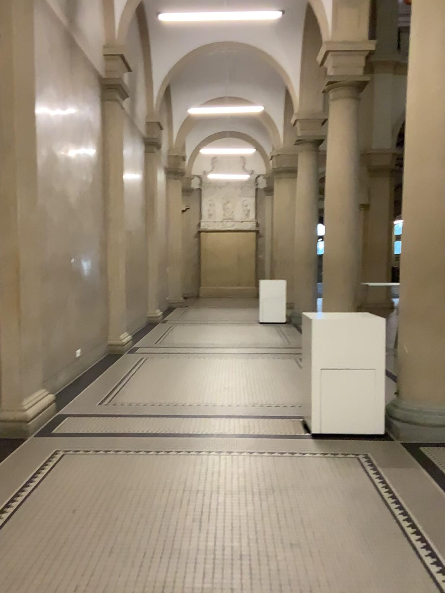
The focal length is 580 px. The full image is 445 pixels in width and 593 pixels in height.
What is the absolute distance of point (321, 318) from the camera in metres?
4.86

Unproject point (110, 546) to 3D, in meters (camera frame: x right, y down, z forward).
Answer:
(-0.58, 1.30, 2.97)

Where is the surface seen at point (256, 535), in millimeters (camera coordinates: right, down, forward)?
(184, 1288, 3096)

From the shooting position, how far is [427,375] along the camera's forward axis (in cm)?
484

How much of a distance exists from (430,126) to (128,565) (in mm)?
3928

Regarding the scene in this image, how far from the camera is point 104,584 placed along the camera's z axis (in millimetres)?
2621

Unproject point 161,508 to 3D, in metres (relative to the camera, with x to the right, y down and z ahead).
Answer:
(-0.36, 1.26, 3.41)

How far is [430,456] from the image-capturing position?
4.31 metres

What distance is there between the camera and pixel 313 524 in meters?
3.23

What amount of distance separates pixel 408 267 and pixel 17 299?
3313 millimetres

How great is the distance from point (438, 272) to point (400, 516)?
219 cm

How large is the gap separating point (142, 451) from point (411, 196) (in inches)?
118

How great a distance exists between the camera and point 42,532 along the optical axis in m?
3.10

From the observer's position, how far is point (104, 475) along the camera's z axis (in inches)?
154

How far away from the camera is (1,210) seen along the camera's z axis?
15.9 ft

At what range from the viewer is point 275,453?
14.4 feet
